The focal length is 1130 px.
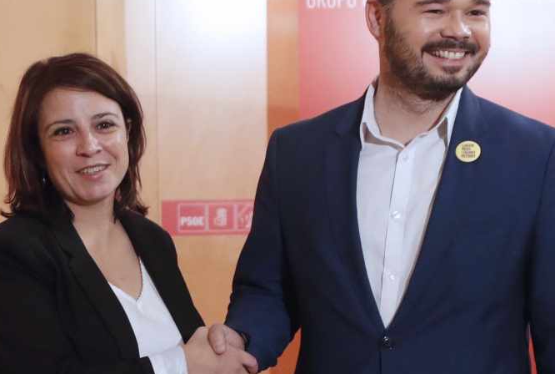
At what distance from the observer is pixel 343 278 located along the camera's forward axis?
6.51 feet

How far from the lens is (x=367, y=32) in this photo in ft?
14.6

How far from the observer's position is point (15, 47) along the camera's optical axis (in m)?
4.93

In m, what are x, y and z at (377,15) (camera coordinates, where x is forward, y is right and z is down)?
(2.12, 0.19, -0.32)

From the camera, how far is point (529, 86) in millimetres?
4599

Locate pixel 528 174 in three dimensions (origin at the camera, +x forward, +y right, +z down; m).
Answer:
(1.96, 0.44, -0.02)

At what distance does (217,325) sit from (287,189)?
0.95 feet

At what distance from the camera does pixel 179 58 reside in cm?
520

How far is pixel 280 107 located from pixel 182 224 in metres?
0.70

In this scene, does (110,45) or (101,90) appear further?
(110,45)

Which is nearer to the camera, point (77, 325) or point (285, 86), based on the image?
point (77, 325)

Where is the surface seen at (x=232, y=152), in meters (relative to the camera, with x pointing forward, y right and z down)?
(5.20, -0.20, -0.16)

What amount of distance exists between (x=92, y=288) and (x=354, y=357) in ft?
1.54

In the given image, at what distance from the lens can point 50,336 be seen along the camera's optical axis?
187cm

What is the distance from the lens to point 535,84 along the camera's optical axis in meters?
4.60

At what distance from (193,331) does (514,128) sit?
691mm

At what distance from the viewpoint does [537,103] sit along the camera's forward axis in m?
4.59

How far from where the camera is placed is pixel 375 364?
194 cm

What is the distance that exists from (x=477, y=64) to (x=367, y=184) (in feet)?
0.96

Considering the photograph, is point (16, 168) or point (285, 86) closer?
point (16, 168)

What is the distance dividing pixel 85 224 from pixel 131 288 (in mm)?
151
